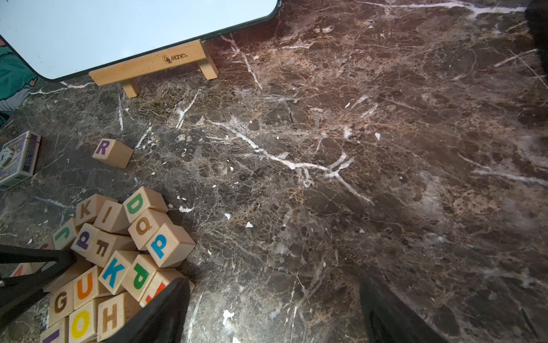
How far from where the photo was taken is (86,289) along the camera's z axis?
195 millimetres

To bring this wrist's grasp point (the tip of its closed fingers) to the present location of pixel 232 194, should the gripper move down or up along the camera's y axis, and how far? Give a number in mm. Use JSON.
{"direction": "up", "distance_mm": 31}

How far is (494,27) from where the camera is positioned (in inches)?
8.53

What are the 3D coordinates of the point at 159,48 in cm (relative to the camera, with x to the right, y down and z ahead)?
(-15.9, -17.0, 27.4)

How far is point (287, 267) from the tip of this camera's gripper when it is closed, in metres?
0.10

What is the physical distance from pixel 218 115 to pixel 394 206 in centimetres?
23.8

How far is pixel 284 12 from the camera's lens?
31.8 centimetres

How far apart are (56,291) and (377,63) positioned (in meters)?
0.44

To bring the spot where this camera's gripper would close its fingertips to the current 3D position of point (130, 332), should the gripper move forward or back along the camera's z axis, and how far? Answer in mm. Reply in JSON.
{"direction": "back", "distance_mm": 33}

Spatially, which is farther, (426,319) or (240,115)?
(240,115)

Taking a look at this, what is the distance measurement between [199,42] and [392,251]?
1.009 feet

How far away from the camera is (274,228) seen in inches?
7.86

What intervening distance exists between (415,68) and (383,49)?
48mm

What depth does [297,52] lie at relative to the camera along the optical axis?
279 millimetres

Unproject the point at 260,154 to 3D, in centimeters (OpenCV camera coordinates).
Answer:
(-1.3, -2.5, 23.5)

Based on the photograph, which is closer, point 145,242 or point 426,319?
point 426,319

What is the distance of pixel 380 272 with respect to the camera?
0.539 ft

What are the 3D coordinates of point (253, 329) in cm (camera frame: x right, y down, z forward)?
(-1.6, 12.8, 17.3)

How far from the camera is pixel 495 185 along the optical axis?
16.6 centimetres

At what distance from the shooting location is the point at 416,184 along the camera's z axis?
18.1cm

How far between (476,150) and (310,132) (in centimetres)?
15.5

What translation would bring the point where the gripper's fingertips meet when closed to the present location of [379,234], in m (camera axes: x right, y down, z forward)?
(0.098, -0.002, 0.079)

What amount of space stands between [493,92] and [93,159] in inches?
20.75

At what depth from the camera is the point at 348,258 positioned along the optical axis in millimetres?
174

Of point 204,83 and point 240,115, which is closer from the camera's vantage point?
point 240,115

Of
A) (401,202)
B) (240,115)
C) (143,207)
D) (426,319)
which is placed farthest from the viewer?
(240,115)

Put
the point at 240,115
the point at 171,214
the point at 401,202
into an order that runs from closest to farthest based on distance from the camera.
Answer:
the point at 401,202 → the point at 171,214 → the point at 240,115
